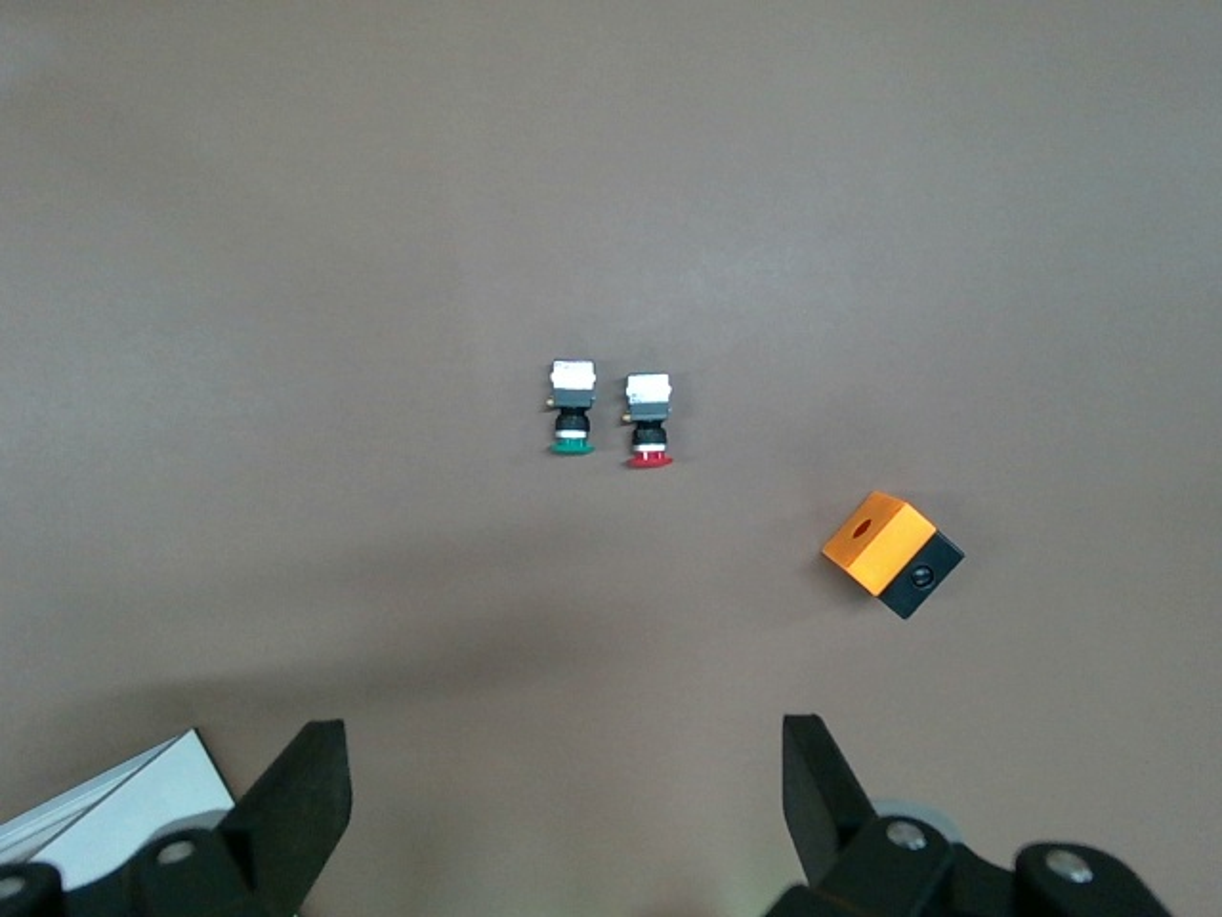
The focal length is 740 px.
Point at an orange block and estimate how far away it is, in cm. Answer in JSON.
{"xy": [881, 539], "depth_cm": 57.7}
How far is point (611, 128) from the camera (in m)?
0.62
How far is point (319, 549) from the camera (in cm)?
65.3
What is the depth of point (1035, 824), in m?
0.68
